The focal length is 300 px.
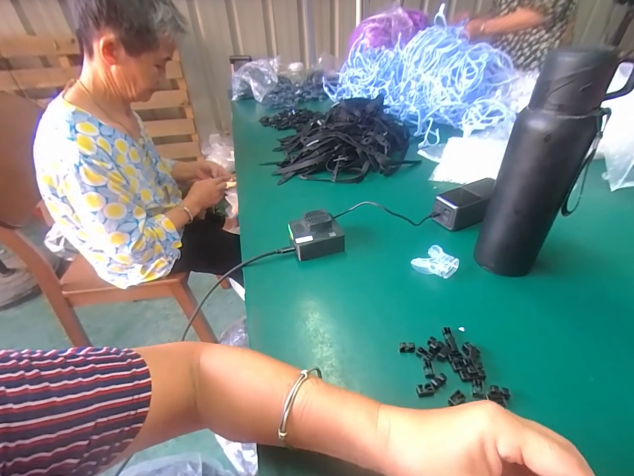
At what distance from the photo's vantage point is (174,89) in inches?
74.89

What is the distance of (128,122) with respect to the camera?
77.1cm

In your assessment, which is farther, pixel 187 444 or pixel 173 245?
pixel 187 444

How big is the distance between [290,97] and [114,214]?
0.94 m

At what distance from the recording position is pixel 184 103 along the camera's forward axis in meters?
1.91

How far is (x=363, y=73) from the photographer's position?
3.857 ft

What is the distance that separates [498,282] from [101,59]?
86.8cm

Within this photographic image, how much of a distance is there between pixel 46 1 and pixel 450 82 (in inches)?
85.98

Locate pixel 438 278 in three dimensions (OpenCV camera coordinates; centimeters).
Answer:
(18.2, 6.1, 45.4)

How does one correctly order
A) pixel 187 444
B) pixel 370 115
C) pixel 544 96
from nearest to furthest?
pixel 544 96 < pixel 370 115 < pixel 187 444

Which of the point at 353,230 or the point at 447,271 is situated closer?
the point at 447,271

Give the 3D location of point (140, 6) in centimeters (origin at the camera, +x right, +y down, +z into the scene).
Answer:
(-35.6, -46.5, 61.2)

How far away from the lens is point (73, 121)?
64.3cm

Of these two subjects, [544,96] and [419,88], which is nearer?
[544,96]

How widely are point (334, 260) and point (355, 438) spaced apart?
0.952ft

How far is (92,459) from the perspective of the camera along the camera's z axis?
20.8cm

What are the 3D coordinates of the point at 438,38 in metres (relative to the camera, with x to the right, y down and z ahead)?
(0.389, -0.638, 0.974)

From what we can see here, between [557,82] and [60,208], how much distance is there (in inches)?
36.88

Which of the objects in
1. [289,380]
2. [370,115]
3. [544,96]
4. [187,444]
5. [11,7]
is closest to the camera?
[289,380]

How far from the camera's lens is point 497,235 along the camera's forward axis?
41.3 centimetres

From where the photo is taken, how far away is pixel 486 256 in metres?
0.44

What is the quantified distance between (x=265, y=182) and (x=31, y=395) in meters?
0.59

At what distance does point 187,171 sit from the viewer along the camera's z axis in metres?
1.02
